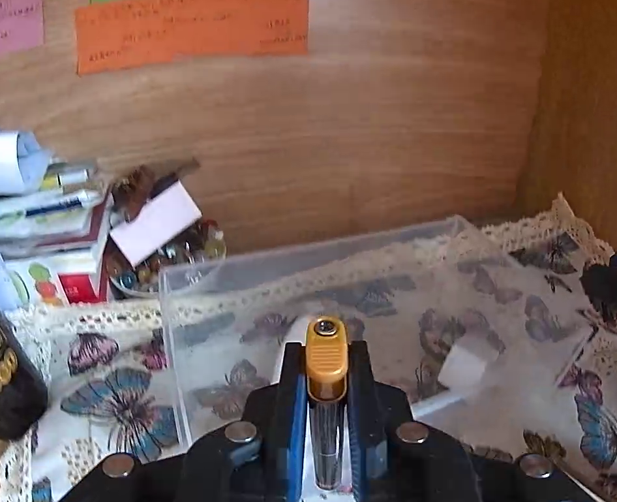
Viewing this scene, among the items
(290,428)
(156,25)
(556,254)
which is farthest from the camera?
(556,254)

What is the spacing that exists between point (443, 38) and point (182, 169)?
29.8cm

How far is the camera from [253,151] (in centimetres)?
37.4

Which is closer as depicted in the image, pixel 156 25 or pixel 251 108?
pixel 156 25

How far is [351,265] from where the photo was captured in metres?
0.369

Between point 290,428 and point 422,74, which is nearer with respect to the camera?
point 290,428

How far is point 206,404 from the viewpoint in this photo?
0.840 feet

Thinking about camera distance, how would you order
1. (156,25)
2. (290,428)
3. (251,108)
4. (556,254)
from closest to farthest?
(290,428) < (156,25) < (251,108) < (556,254)

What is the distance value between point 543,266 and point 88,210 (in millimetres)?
446

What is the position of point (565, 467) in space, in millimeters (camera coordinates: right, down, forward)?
(174, 149, 203)

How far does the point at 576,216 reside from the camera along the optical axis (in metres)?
0.409

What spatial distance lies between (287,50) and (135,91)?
14.0cm

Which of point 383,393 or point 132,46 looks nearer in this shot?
point 383,393

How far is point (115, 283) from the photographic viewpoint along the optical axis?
0.302 m

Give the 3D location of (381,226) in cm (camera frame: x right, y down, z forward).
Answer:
(8.6, -2.9, 47.1)

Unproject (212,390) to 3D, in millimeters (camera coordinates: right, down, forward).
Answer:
(-68, 98, 267)

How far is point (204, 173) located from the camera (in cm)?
36.9

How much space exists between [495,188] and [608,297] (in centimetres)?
36.8

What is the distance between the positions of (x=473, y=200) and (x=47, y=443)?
52.9 cm

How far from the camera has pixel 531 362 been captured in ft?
0.935

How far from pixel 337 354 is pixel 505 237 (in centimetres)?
39.1

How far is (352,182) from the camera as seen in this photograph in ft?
1.401

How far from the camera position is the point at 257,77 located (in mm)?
337
